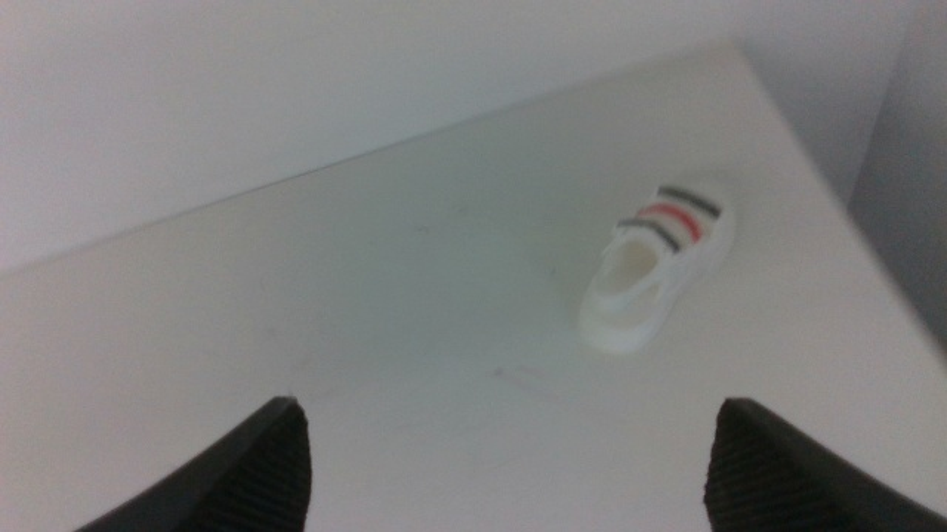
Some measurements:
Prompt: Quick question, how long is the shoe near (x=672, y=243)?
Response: 139 millimetres

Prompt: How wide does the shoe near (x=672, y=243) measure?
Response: 57 millimetres

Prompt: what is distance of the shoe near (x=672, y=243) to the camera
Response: 406 millimetres

